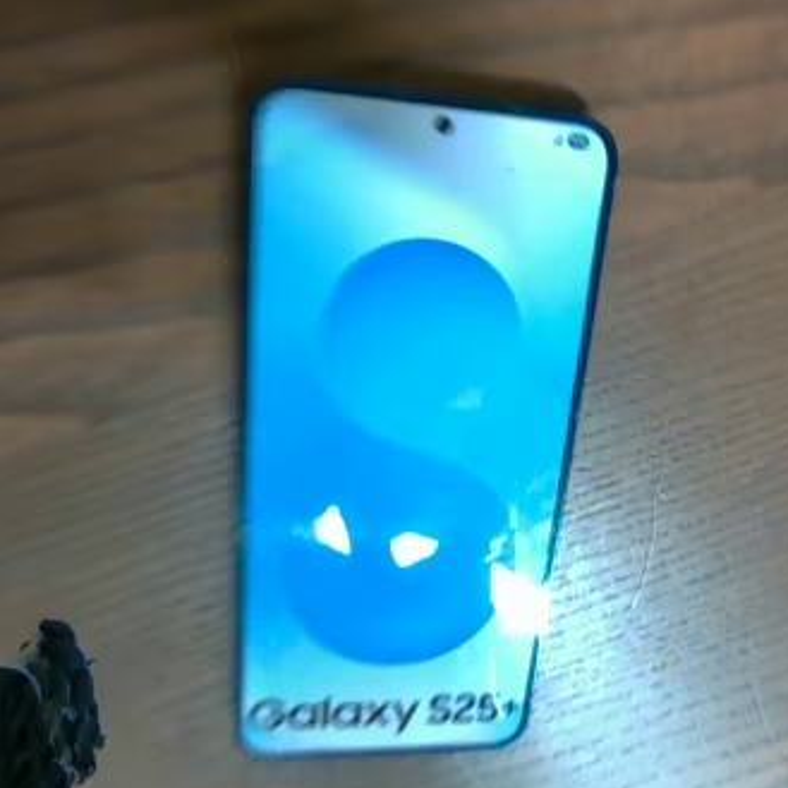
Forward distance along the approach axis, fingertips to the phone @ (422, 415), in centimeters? 8.4 centimeters.
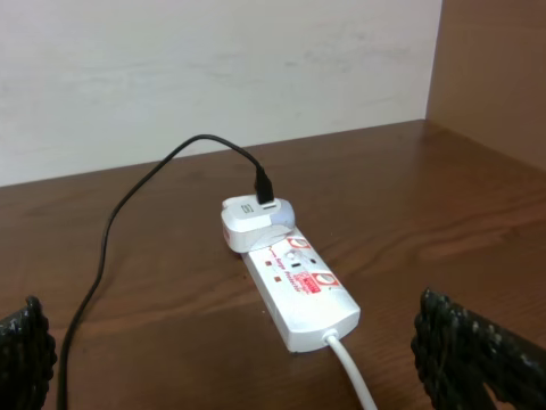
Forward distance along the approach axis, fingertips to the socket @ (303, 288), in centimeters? 17.6 centimeters.
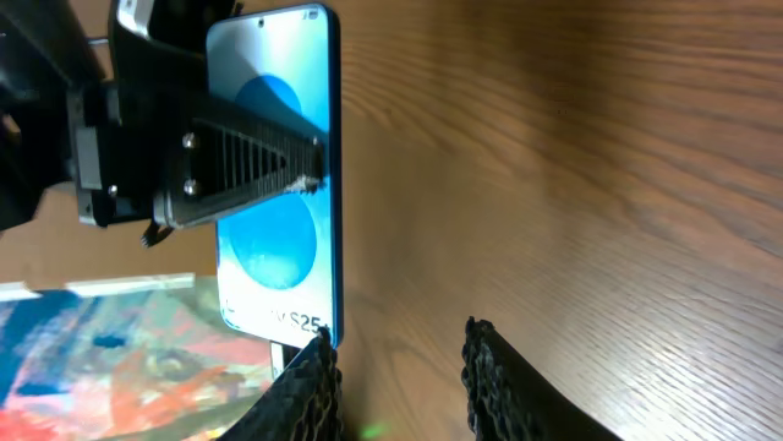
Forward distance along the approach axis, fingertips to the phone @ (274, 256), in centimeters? 9.7 centimeters.
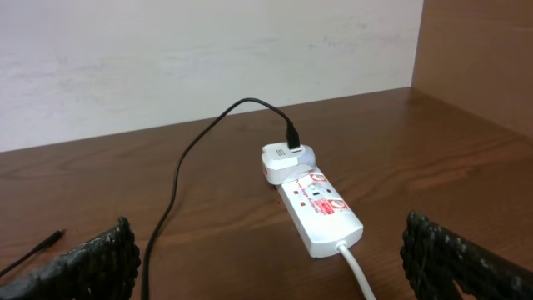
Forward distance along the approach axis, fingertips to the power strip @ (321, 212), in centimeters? 17.4 centimeters.
